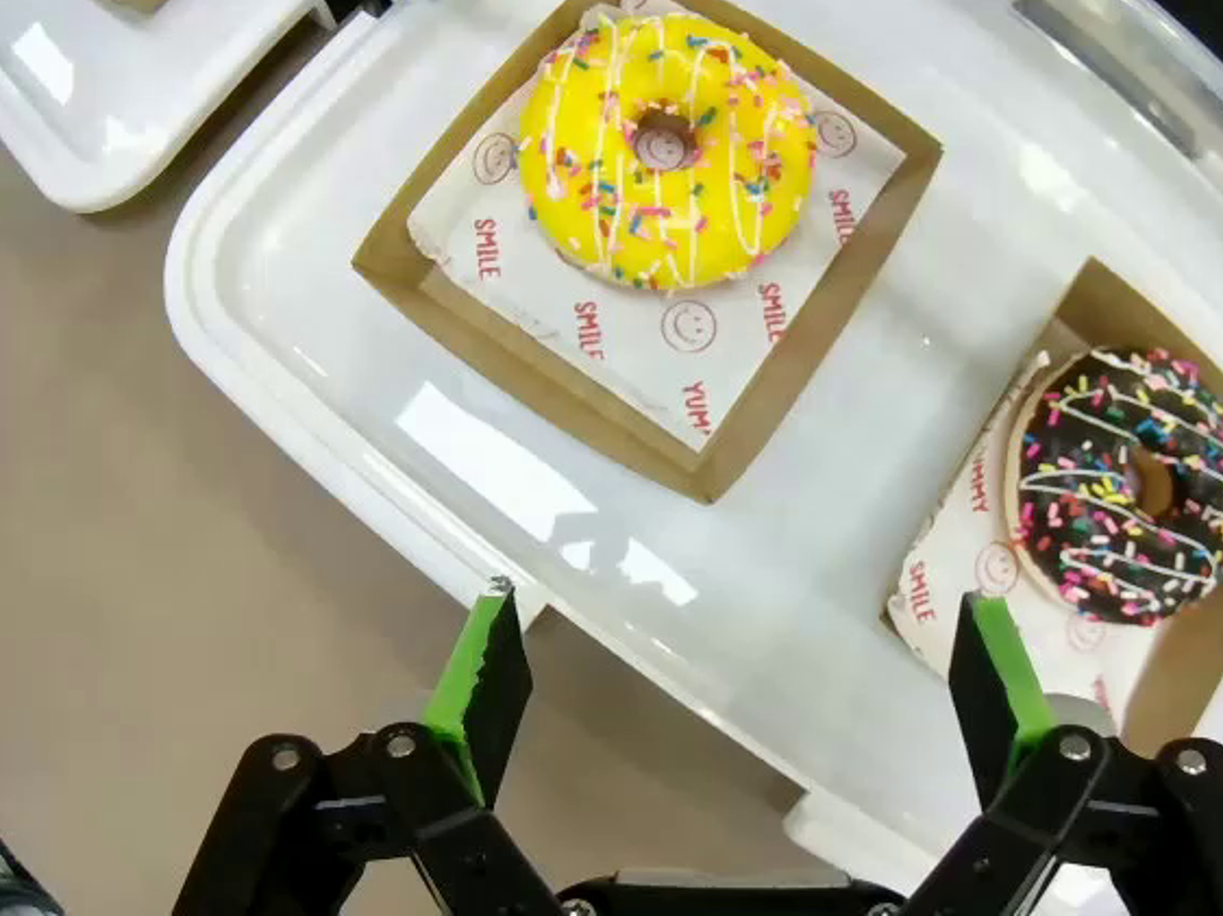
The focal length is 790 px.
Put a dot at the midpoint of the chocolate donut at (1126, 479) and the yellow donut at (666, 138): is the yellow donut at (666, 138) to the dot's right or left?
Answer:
left
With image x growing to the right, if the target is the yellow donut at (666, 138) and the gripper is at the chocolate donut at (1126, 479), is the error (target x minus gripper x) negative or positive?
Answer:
negative
